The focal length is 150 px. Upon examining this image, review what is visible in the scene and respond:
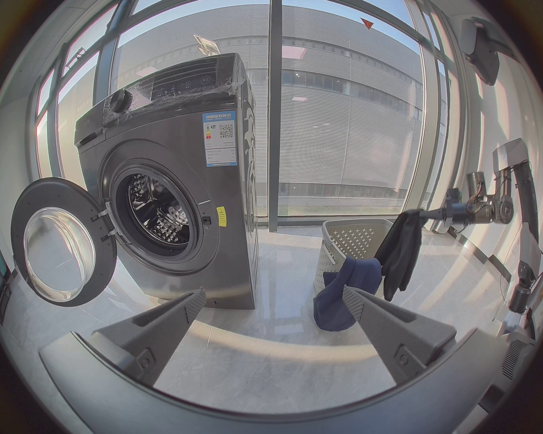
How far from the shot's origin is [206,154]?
274mm

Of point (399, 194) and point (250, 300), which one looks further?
point (399, 194)

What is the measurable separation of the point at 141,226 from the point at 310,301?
790 mm

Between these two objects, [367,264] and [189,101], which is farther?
[367,264]

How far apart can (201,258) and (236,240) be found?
0.146m

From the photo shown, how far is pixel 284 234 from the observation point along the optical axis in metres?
1.111

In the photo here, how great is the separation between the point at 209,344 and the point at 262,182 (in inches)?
39.48

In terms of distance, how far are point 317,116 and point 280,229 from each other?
90.6cm

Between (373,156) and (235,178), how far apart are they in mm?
1284

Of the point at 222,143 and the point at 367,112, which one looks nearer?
the point at 222,143

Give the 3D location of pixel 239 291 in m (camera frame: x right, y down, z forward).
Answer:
(-0.115, 0.272, 0.495)

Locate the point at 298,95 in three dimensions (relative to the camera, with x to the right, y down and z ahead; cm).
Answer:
(18.6, -83.6, 82.3)

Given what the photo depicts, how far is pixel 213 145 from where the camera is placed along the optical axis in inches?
10.51

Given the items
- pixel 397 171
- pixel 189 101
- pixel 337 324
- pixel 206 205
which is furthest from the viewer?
pixel 397 171

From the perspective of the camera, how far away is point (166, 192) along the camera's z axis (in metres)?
0.606

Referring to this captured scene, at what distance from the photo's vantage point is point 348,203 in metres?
1.246

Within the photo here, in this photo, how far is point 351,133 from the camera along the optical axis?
0.954 metres

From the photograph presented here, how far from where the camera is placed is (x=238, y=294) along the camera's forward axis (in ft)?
1.662

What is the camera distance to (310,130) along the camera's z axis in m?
0.947

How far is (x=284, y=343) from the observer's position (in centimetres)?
45.5

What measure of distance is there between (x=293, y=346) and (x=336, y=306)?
0.238 meters

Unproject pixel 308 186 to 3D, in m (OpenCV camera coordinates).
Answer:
(0.298, -0.248, 1.153)

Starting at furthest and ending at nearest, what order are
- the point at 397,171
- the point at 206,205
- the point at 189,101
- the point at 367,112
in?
the point at 397,171 → the point at 367,112 → the point at 206,205 → the point at 189,101
